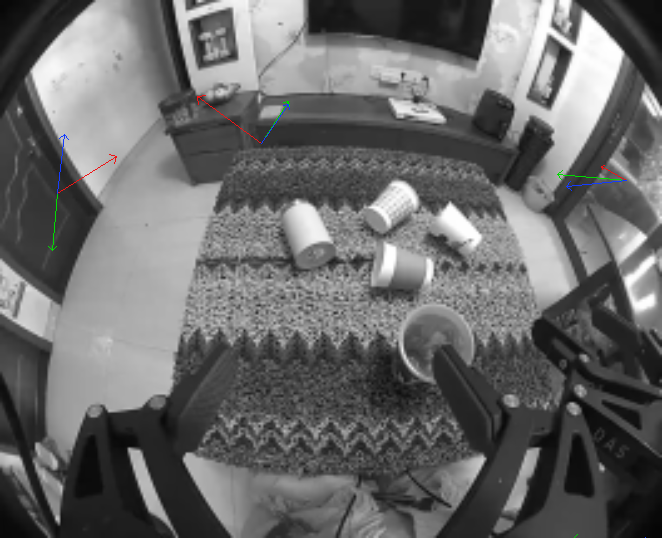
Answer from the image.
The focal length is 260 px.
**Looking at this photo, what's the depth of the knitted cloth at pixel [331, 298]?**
393 millimeters

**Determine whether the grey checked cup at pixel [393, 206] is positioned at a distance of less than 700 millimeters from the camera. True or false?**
true

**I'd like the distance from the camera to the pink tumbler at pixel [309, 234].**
371 millimeters

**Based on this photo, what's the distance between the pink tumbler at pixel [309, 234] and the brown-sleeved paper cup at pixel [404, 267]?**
145 millimeters

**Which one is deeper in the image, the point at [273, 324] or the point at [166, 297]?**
the point at [166, 297]

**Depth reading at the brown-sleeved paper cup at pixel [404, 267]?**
352 millimeters

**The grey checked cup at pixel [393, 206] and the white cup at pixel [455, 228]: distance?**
115 millimeters

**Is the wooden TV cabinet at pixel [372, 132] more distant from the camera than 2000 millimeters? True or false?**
false

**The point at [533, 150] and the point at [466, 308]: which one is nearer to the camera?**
the point at [466, 308]

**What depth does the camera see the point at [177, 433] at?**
59 millimeters

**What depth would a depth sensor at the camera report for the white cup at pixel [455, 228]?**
395 millimeters

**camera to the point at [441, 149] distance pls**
1325 millimeters

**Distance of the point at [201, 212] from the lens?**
1330 millimeters

